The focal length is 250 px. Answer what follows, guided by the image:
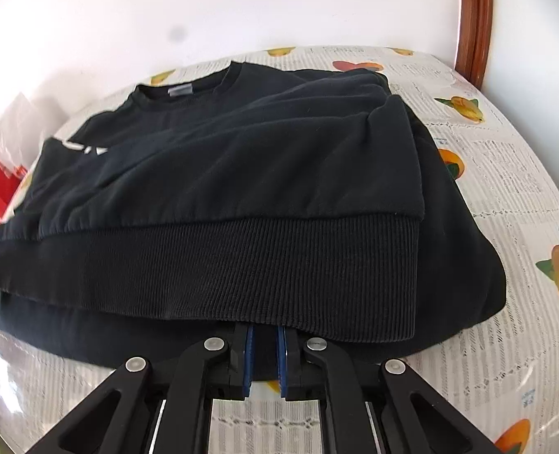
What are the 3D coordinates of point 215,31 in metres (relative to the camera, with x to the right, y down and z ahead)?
(-0.123, -0.397, 0.393)

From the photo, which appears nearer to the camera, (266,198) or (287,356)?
(287,356)

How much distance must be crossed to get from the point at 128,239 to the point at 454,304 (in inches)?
7.88

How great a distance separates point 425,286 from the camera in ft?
0.379

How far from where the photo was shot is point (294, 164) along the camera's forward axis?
13.6 centimetres

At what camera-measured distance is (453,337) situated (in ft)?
0.398

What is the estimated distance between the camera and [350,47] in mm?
403

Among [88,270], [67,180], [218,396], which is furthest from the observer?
[67,180]

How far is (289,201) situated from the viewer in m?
0.127

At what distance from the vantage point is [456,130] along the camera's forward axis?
0.228 m

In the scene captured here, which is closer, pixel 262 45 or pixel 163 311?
pixel 163 311

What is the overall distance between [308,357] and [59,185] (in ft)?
1.112

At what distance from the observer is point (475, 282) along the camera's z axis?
11.2cm

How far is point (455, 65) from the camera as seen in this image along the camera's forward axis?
0.406 m

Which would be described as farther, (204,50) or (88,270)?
(204,50)

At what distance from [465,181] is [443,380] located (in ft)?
0.555

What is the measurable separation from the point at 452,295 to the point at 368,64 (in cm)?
39.1

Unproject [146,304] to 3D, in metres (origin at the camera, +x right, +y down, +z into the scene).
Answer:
(-0.075, 0.044, 0.126)

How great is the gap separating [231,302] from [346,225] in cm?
6.3

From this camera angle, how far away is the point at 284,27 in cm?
39.2

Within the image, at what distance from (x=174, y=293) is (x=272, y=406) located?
8.3 centimetres

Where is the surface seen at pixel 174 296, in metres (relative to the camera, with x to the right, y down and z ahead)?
(-0.055, 0.036, 0.122)

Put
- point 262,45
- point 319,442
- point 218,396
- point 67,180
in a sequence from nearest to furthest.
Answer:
point 218,396, point 319,442, point 67,180, point 262,45
